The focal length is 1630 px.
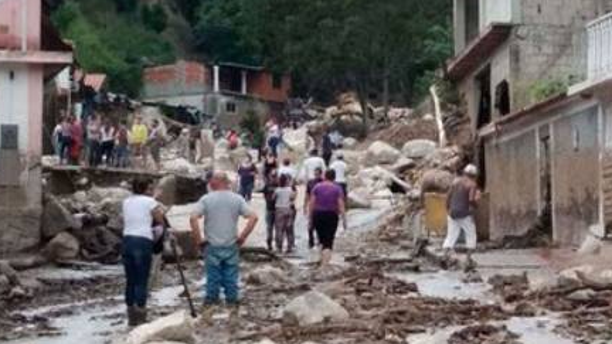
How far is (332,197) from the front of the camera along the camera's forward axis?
23.2m

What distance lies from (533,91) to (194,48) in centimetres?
4279

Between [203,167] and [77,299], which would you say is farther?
[203,167]

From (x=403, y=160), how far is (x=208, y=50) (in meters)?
29.1

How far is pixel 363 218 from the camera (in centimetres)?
3697

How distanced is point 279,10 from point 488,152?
26.9m

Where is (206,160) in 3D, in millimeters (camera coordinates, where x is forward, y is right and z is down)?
(50506, -3101, -352)

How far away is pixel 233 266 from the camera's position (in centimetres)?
1660

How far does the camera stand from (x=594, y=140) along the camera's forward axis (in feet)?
86.7

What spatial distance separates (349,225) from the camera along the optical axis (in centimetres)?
3538

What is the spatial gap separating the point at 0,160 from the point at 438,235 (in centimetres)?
834

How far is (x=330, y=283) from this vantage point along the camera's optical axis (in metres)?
19.6

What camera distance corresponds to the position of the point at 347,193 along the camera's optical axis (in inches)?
1522

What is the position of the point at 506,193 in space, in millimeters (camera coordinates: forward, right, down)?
(32767, 4029, 427)

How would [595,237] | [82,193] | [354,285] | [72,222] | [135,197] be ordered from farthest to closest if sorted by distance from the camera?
[82,193] > [72,222] > [595,237] > [354,285] > [135,197]

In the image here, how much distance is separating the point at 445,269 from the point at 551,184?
271 inches

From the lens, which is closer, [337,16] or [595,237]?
[595,237]

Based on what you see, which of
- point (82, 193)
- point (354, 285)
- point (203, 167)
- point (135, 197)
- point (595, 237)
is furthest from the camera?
point (203, 167)

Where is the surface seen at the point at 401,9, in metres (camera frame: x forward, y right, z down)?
(57.70, 3.39, -5.78)

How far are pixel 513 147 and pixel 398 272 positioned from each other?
1093 centimetres

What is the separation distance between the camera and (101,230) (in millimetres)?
29471

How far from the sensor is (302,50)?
2355 inches
